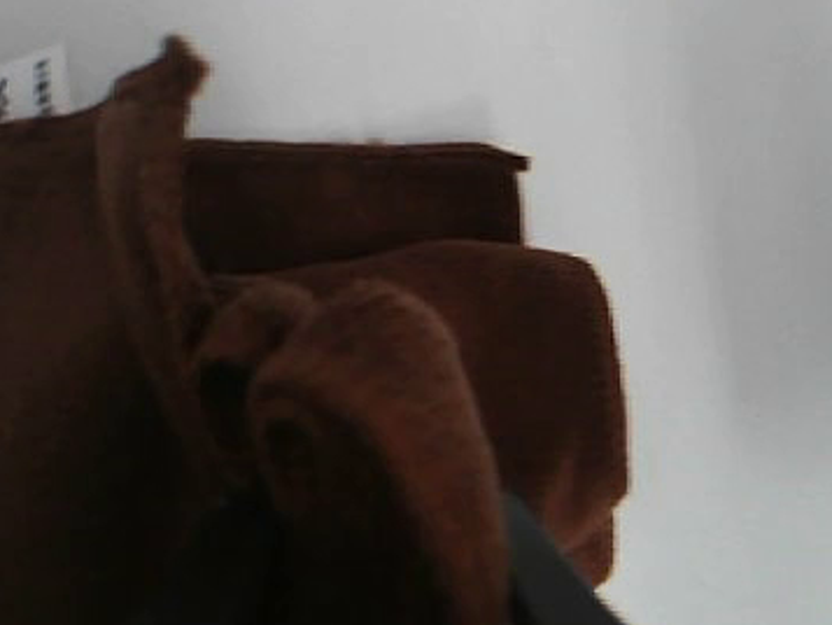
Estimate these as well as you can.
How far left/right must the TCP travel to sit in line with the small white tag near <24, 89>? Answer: 6.6 centimeters to the left
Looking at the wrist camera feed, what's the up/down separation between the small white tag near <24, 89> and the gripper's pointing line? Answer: 2.5 centimeters up
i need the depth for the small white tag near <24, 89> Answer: Around 23.0 centimeters
